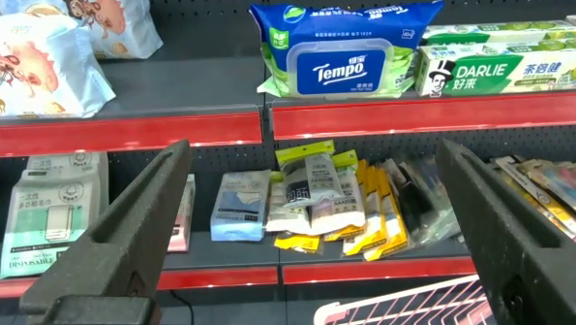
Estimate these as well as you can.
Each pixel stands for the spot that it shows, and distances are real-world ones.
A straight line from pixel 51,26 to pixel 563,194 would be 991 mm long.
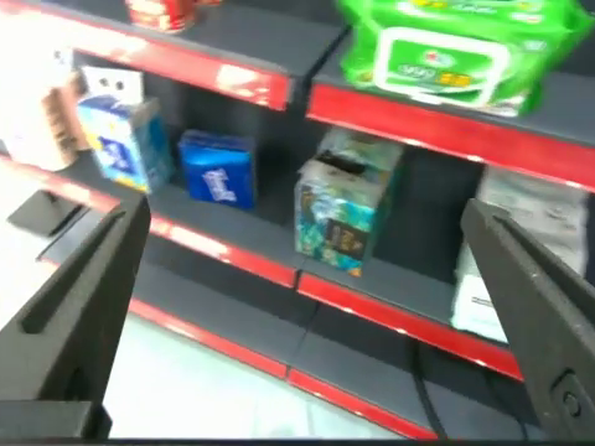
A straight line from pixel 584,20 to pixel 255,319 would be 938 mm long.
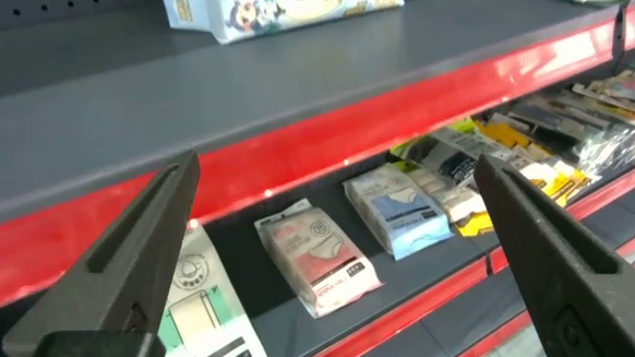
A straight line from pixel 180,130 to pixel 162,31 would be 189 mm long.
